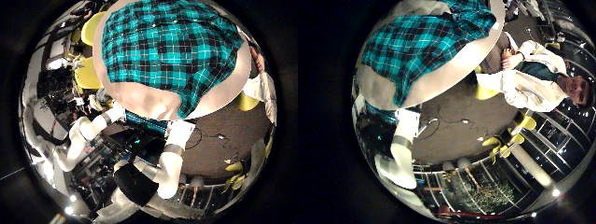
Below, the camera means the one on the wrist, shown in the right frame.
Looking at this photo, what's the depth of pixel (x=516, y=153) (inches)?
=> 93.8 inches.
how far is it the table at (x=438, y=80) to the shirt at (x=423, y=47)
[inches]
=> 4.7 inches.
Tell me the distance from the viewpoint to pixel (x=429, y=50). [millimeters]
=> 149 millimeters.
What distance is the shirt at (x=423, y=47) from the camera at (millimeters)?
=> 141 millimeters.
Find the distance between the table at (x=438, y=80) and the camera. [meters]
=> 0.217 meters.
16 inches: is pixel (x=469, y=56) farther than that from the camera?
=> No.
